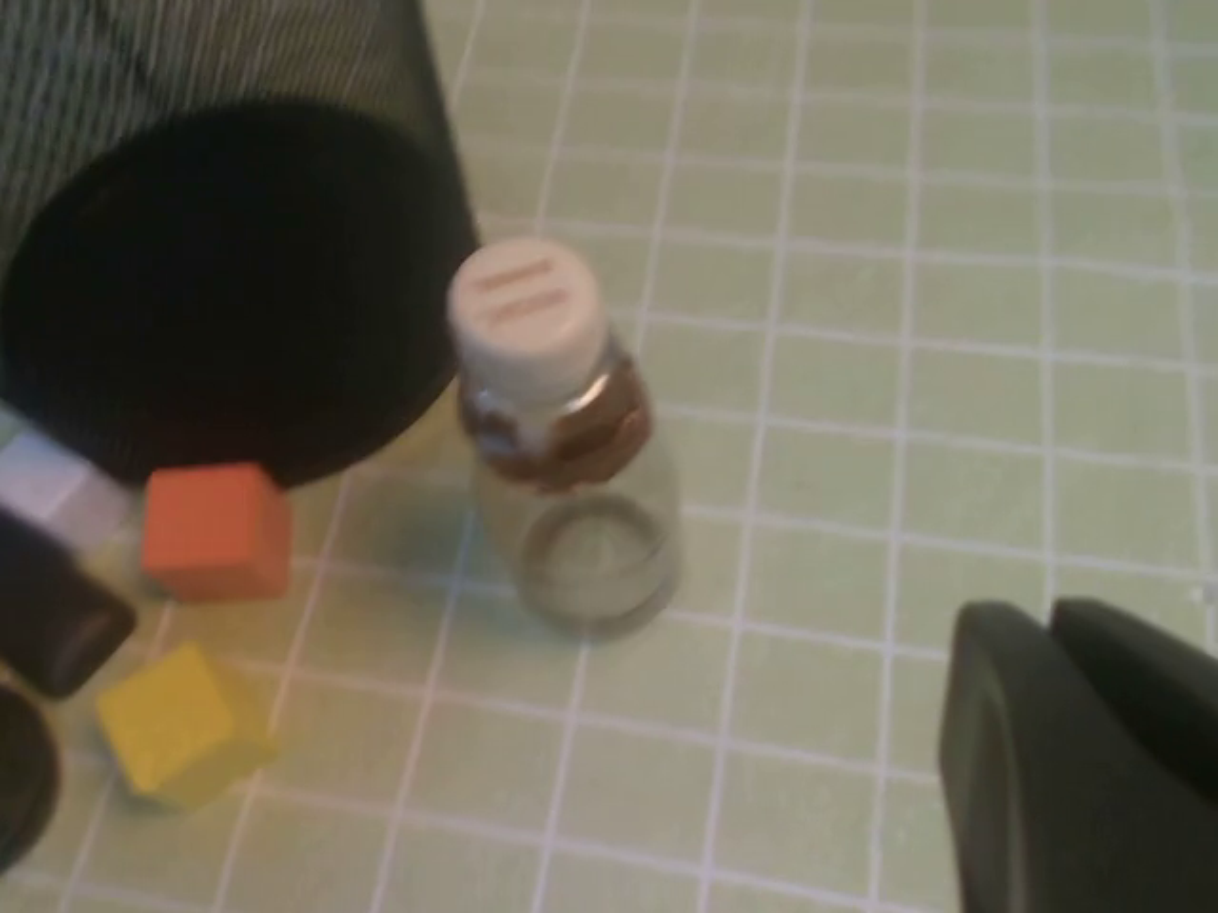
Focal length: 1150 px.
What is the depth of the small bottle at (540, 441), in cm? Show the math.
True size ≈ 4.5 cm
Endpoints: (478, 453), (654, 420)
Size in the image = √((654 − 478)² + (453 − 420)²) = 179 px
Distance from the camera = focal length × true size ÷ size in the image = 1150 × 4.5 ÷ 179 = 28.9 cm
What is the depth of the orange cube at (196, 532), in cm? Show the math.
True size ≈ 4.8 cm
Endpoints: (143, 532), (290, 532)
Size in the image = 290 − 143 = 147 px
Distance from the camera = focal length × true size ÷ size in the image = 1150 × 4.8 ÷ 147 = 37.6 cm
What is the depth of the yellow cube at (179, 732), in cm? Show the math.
True size ≈ 4.4 cm
Endpoints: (121, 767), (249, 691)
Size in the image = √((249 − 121)² + (767 − 691)²) = 149 px
Distance from the camera = focal length × true size ÷ size in the image = 1150 × 4.4 ÷ 149 = 34.0 cm
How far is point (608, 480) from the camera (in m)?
0.29
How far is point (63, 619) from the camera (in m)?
0.39
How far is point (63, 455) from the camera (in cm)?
39.8
